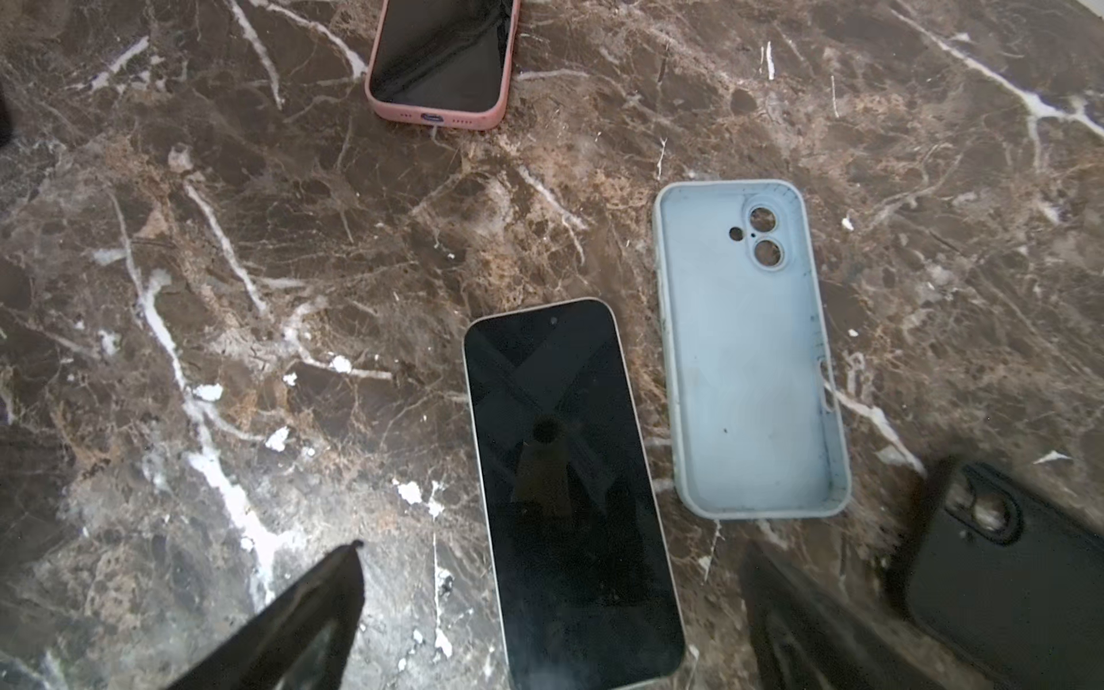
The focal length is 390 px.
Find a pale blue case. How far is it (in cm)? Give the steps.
Position in the image: (756, 427)
Opposite edges: (735, 181), (766, 517)
Apparent size = sqrt((766 - 735)^2 + (517 - 181)^2) = 337 px
Physical size ≈ 15.3 cm
Distance from the camera = focal length * physical size / apparent size = 390 * 15.3 / 337 = 17.7 cm
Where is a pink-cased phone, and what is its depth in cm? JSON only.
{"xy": [404, 113], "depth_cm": 20.3}
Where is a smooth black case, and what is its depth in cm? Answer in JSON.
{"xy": [1006, 597], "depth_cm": 16.1}
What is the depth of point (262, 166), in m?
0.201
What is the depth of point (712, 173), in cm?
20.9
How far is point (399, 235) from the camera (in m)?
0.195
